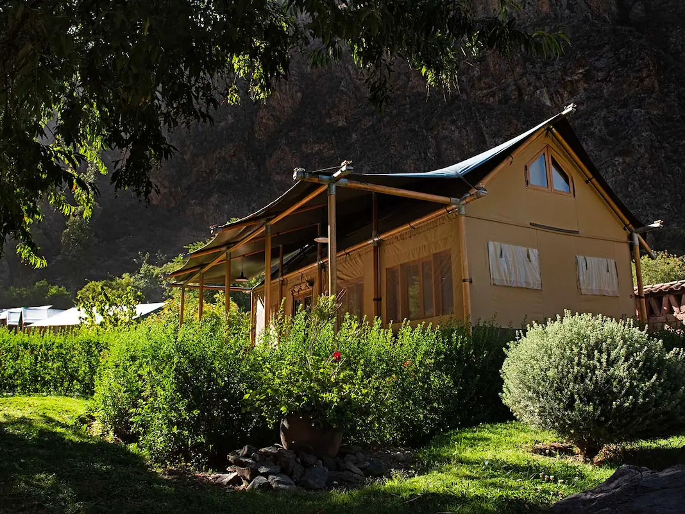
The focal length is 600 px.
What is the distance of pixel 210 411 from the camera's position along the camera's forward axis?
21.0 feet

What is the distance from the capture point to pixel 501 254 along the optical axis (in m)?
12.0

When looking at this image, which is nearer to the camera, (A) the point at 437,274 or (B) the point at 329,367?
(B) the point at 329,367

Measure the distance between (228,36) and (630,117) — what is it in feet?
134

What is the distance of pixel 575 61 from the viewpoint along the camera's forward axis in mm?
42708

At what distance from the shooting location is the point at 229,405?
6497mm

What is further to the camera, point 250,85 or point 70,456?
point 250,85

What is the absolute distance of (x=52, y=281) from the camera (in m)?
67.3

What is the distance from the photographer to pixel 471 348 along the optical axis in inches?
352

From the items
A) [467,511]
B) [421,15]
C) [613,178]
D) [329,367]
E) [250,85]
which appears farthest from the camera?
[613,178]

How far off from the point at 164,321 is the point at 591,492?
20.7ft

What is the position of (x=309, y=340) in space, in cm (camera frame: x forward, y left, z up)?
(677, 37, -95)

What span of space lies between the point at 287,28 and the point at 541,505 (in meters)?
5.63

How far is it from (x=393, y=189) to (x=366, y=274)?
14.0 feet

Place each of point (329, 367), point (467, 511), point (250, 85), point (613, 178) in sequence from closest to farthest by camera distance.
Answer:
1. point (467, 511)
2. point (329, 367)
3. point (250, 85)
4. point (613, 178)

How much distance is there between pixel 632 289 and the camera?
47.4ft

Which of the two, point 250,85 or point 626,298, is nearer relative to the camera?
point 250,85

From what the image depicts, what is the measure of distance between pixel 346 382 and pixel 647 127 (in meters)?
39.5

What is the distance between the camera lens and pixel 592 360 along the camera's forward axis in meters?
6.19

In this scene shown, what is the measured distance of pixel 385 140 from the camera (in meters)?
49.3

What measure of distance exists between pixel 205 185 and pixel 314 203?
50.3 meters

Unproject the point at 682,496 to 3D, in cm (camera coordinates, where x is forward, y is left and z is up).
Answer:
(318, -180, -127)

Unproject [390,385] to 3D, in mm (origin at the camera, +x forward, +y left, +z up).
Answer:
(7158, -572, -1536)
